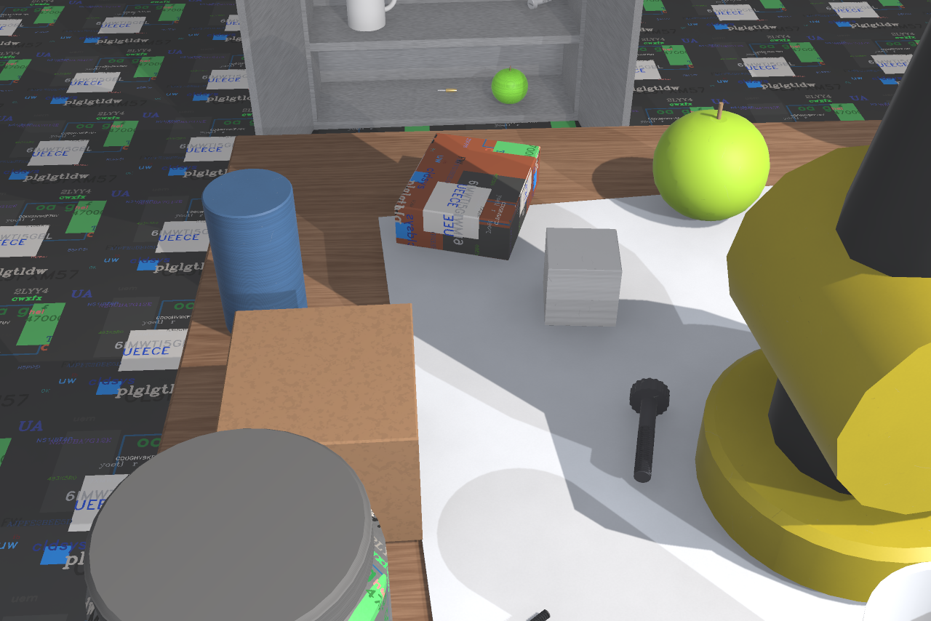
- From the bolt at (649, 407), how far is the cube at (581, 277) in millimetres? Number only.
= 83
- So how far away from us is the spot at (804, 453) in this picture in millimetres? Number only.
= 425
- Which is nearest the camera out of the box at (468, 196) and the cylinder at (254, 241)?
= cylinder
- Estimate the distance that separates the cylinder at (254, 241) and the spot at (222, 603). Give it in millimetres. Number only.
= 263
